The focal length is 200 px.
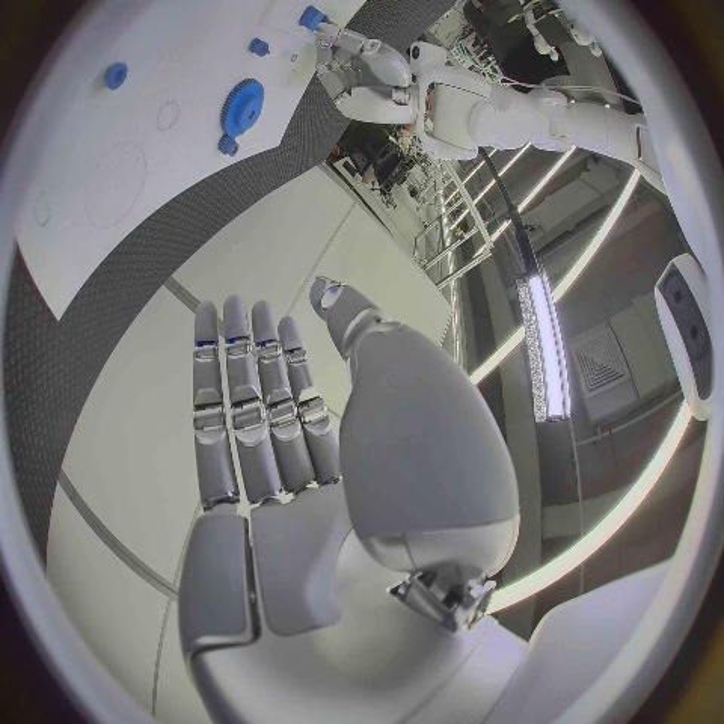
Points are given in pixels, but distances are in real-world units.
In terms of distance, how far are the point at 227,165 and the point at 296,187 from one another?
886mm

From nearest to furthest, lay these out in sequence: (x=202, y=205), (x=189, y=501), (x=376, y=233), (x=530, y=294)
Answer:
(x=202, y=205) → (x=530, y=294) → (x=189, y=501) → (x=376, y=233)

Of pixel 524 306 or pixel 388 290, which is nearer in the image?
pixel 524 306

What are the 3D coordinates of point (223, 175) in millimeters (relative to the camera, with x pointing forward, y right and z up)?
(203, -184, 209)

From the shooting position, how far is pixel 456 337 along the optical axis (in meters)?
2.041

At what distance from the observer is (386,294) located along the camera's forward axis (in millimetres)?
1149

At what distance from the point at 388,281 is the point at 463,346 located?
56.56 inches

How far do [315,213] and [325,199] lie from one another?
10.8 cm

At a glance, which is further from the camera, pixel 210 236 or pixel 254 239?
pixel 254 239

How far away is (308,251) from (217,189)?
85.0 cm

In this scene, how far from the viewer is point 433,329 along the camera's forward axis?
1.251 metres

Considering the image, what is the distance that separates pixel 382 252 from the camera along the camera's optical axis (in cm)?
113.8

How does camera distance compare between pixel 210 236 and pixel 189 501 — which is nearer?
pixel 210 236

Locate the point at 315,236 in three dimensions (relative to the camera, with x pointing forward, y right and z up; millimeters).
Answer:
(1026, -215, 553)

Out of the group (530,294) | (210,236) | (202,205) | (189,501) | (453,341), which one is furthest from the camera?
(453,341)

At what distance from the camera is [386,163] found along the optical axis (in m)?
1.374

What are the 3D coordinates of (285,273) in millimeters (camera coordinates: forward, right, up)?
(936, -343, 347)

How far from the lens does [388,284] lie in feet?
3.779

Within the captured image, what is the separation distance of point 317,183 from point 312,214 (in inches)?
6.74

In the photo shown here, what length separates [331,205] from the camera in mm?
1078

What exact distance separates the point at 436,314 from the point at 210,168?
4.284 feet

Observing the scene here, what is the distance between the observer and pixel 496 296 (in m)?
1.972

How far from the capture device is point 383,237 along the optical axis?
1117 mm
